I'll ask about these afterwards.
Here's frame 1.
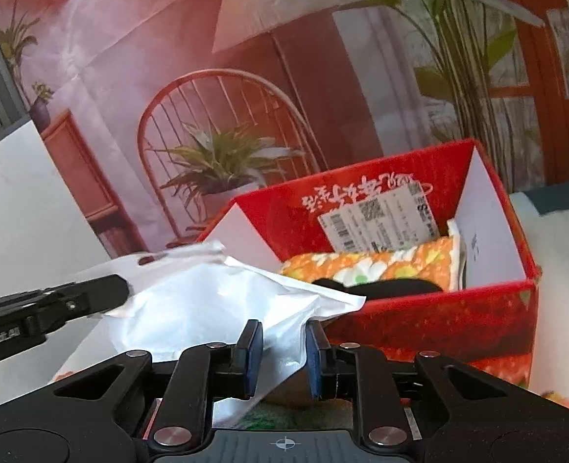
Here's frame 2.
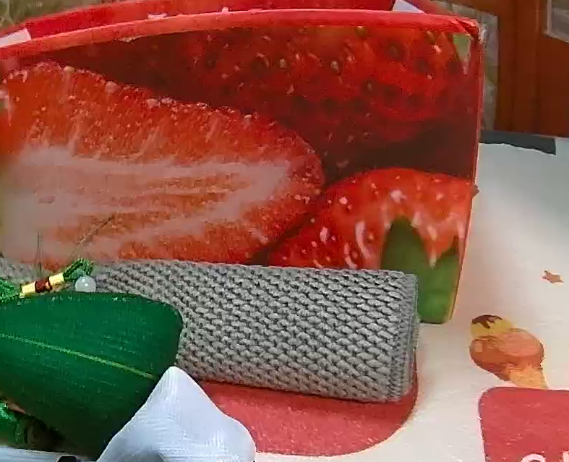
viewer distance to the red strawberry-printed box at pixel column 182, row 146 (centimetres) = 21
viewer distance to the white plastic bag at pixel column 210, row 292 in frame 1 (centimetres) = 17
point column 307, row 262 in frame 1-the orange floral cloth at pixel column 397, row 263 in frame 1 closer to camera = orange floral cloth at pixel column 397, row 263 in frame 1
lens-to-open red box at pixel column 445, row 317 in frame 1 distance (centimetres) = 18
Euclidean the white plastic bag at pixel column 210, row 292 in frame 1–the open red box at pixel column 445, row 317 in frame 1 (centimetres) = 13
